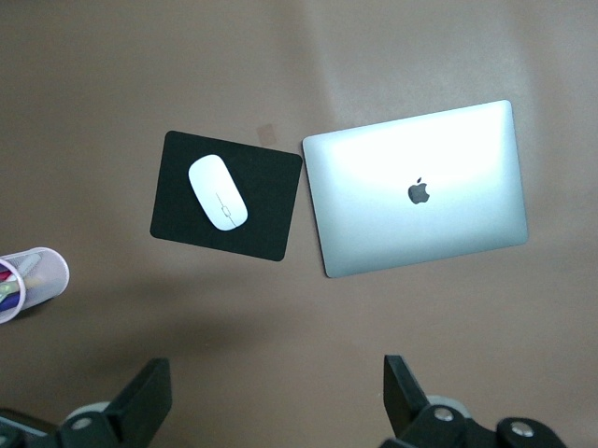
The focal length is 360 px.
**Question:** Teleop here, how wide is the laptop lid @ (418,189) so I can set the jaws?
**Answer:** 21.0 cm

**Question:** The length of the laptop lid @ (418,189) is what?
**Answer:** 30.1 cm

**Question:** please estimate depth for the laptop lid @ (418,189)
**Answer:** 52.4 cm

